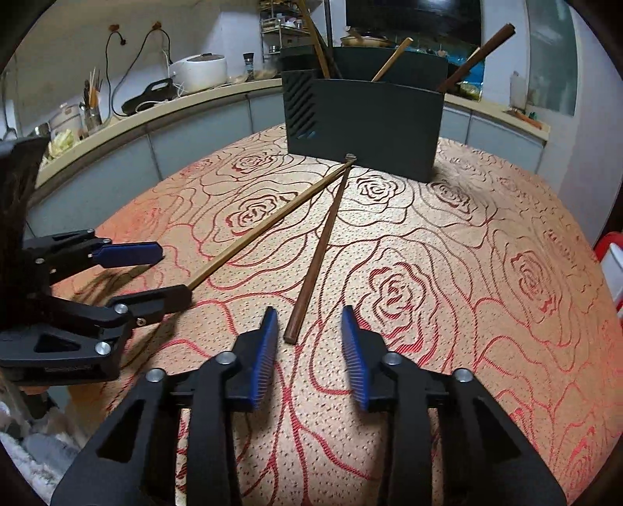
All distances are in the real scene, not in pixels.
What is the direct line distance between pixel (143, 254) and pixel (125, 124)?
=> 56.7 centimeters
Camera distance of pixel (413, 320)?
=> 12.8 centimeters
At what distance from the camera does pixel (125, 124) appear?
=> 42.5 centimeters
